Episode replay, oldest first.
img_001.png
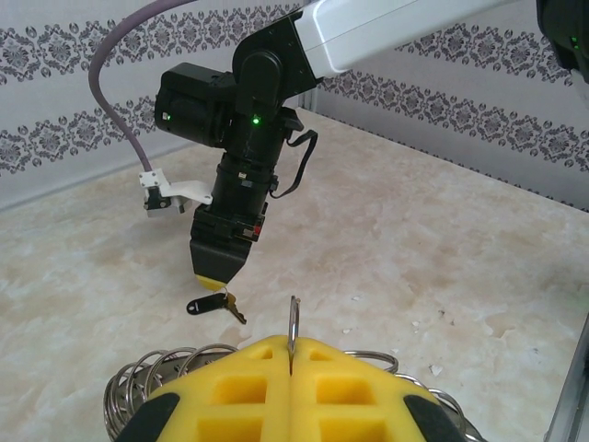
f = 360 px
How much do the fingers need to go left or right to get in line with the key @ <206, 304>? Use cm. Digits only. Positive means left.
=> +9.8
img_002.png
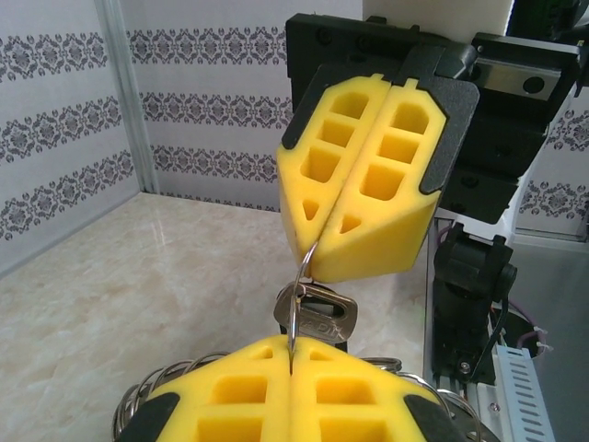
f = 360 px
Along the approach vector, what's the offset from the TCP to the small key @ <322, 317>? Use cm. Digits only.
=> 1.7
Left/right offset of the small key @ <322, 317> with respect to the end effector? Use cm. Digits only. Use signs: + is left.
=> -0.9
